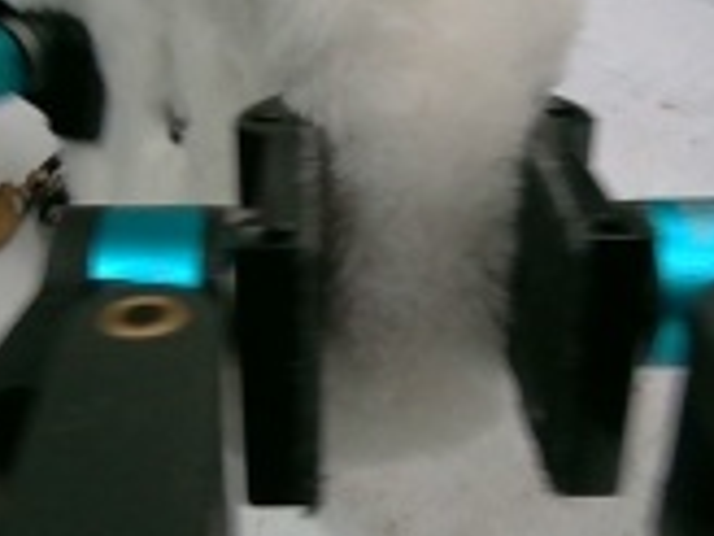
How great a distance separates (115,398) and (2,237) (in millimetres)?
266

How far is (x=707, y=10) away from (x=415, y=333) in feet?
0.881

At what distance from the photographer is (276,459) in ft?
0.299

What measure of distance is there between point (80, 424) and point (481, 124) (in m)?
0.057

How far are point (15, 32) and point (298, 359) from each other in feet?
0.433

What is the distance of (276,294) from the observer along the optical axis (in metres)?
0.082

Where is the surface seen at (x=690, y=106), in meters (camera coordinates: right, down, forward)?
(0.101, -0.049, 0.287)

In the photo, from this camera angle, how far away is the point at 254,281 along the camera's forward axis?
0.081 metres

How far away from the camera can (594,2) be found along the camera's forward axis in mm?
349

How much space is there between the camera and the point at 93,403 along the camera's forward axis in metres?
0.061

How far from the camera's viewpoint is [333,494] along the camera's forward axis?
20.9cm

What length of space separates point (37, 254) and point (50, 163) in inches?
1.74

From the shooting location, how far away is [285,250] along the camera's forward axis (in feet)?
0.264

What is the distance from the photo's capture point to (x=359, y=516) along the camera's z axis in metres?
0.204

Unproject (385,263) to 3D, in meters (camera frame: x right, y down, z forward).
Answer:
(0.003, -0.001, 0.100)

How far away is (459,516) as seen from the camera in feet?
0.652

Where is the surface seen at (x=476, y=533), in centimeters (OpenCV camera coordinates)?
(2.4, 5.4, 19.5)

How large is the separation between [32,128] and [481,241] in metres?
0.302
